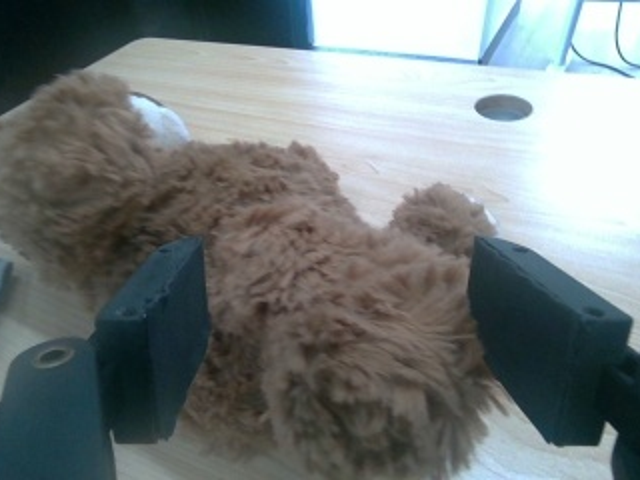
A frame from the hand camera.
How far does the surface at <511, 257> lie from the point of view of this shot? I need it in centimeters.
around 8.8 centimetres
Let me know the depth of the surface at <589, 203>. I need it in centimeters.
around 31.1 centimetres
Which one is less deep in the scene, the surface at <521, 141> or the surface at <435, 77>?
the surface at <521, 141>
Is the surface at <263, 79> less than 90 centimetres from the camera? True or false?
true
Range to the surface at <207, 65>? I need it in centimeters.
around 55.3 centimetres
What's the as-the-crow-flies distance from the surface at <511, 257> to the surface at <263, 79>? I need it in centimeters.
around 47.2 centimetres
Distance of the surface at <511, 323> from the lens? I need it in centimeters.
around 8.6 centimetres
